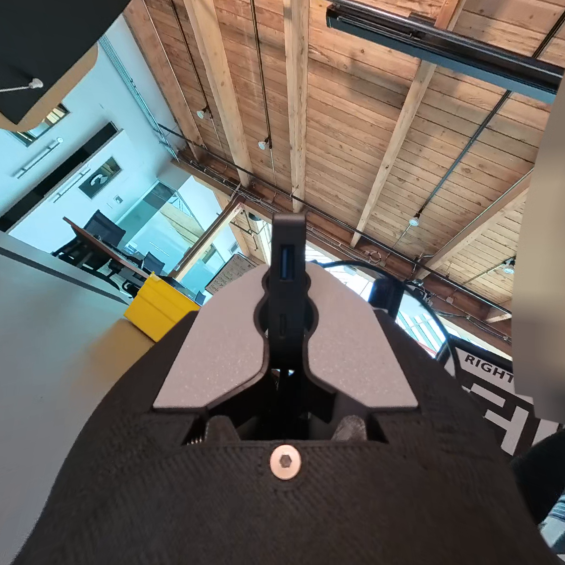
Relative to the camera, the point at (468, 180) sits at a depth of 8.9 ft.
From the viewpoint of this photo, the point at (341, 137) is 10.6 ft away.
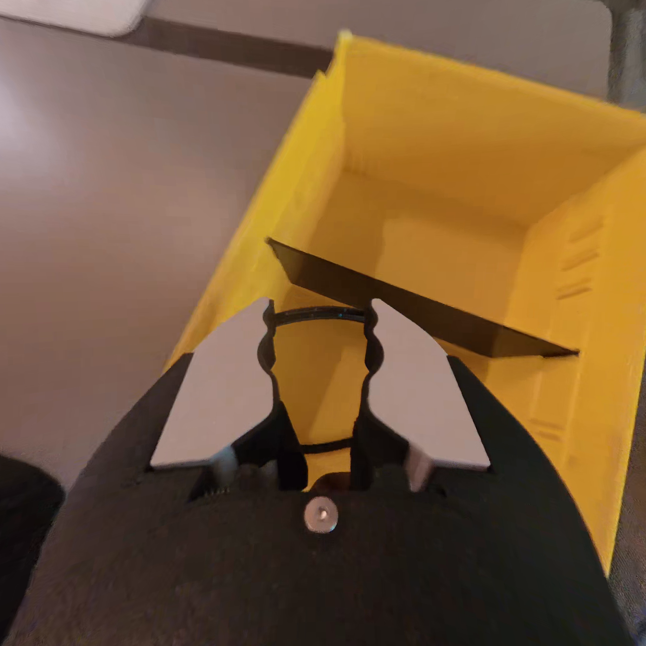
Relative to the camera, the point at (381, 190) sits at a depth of 0.9 ft.
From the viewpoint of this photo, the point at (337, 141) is 0.8 ft away.
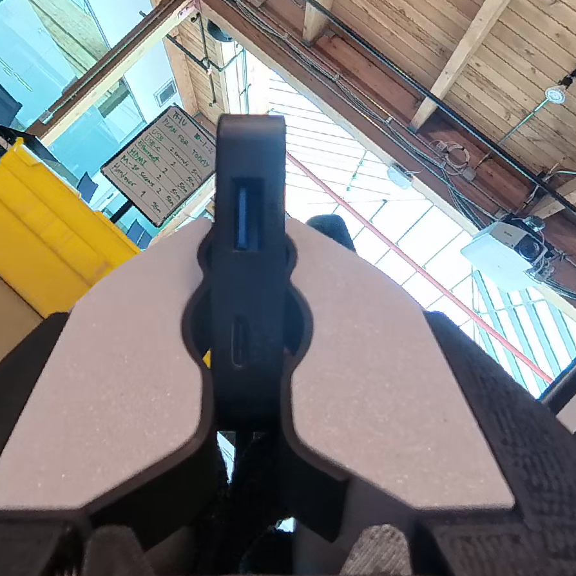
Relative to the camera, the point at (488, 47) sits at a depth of 11.9 ft.
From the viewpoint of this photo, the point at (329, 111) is 15.3 ft away.
